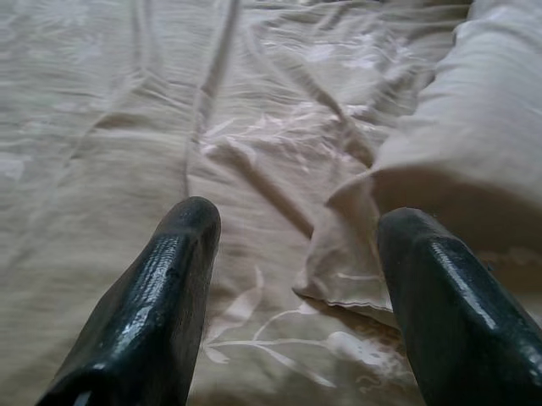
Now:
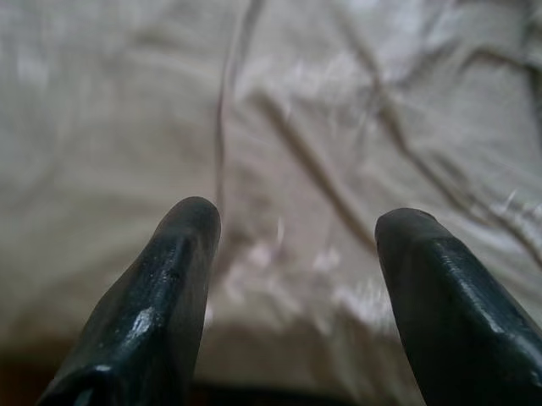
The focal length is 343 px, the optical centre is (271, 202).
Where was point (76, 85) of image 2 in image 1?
[47, 170]
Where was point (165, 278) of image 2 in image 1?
on the gripper
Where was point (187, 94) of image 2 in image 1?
[153, 160]
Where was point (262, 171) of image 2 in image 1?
[233, 218]
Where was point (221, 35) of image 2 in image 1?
[184, 105]
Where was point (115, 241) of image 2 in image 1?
[80, 315]
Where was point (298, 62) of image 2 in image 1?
[261, 113]
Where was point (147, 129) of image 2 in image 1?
[114, 198]
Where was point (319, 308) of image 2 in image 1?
[314, 357]
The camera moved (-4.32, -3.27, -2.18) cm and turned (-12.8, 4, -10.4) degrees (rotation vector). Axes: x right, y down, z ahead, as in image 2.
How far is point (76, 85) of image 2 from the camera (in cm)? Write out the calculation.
Same point in image 1: (47, 170)
Lens distortion: small
With the camera's turn undone = (47, 170) rotated by (12.8, -4, 10.4) degrees = (13, 38)
Disparity in x = 13 - 76 = -63 px
Pixels from centre = 13 - 271 = -258 px
Depth = (focal length * move right - pixels from centre * move ahead) / disparity = (343 * (-4.32) - (-258) * (-2.18)) / (-63) = (-1481.76 - 562.44) / (-63) = -2044.2 / (-63) = 32.4 cm
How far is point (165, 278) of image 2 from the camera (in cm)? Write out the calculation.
Same point in image 1: it moves with the camera, so can't triangulate
Depth: about 6.2 cm
